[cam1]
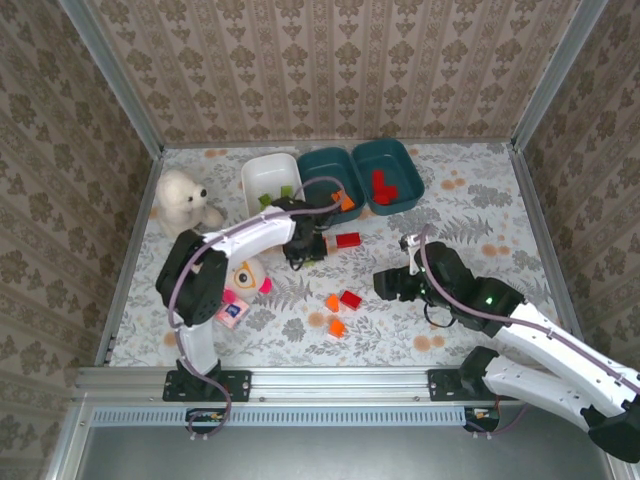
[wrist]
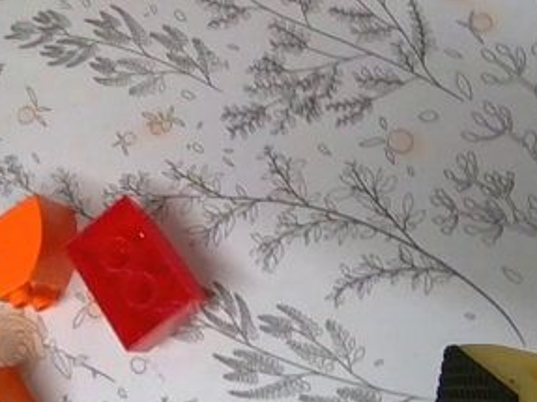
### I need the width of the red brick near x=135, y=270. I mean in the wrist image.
Approximately 1.3 inches.

